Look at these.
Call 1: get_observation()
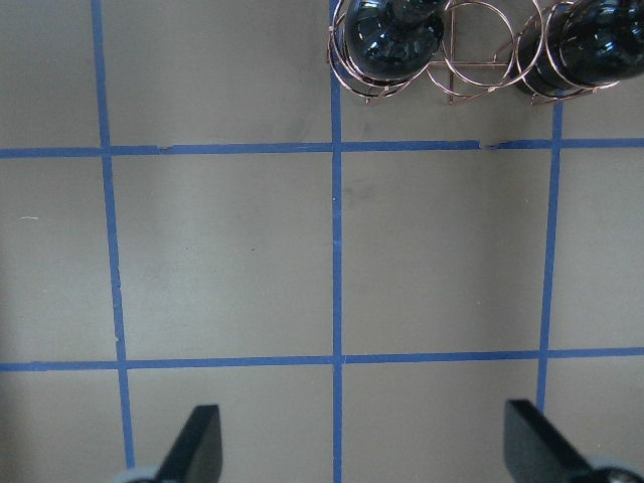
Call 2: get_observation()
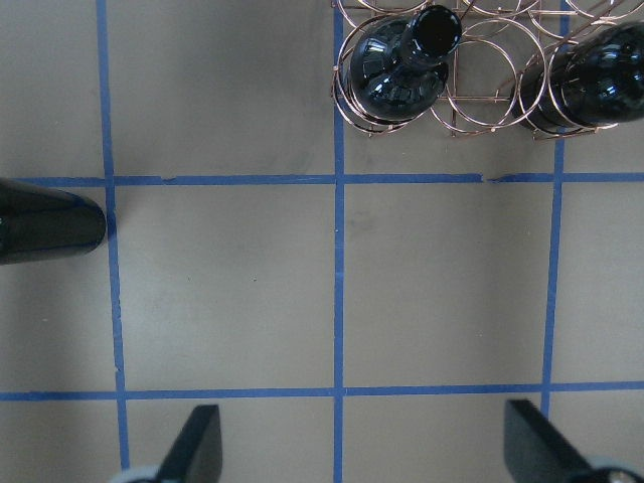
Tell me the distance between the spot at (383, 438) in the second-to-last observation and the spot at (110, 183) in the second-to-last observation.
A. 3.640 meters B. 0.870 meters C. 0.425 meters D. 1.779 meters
C. 0.425 meters
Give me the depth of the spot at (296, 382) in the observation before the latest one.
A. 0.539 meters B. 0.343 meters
A. 0.539 meters
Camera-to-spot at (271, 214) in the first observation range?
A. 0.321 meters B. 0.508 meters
B. 0.508 meters
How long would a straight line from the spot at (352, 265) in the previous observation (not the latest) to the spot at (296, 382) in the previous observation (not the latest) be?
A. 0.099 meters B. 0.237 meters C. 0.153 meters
C. 0.153 meters
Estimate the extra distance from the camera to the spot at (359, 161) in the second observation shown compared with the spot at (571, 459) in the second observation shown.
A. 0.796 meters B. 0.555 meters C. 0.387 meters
C. 0.387 meters
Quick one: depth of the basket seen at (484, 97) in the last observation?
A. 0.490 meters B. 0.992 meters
A. 0.490 meters
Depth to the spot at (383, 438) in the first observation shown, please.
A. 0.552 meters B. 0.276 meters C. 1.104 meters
A. 0.552 meters
